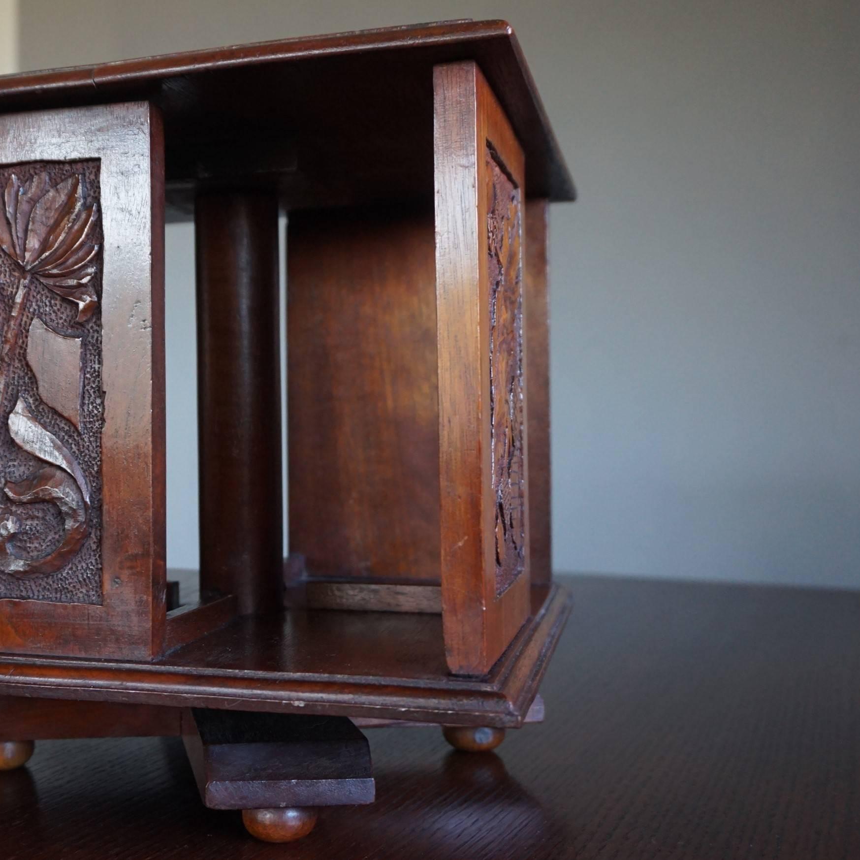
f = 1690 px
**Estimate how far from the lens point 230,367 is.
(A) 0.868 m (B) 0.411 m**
A

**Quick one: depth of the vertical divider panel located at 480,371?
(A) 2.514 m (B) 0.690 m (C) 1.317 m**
B

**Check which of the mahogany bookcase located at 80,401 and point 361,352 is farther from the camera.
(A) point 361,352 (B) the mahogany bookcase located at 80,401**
A

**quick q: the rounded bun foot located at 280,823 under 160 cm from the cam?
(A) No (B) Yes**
B

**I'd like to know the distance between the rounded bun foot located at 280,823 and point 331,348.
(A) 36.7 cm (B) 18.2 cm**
A

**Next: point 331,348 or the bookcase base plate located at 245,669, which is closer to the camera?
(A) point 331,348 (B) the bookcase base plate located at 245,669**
B

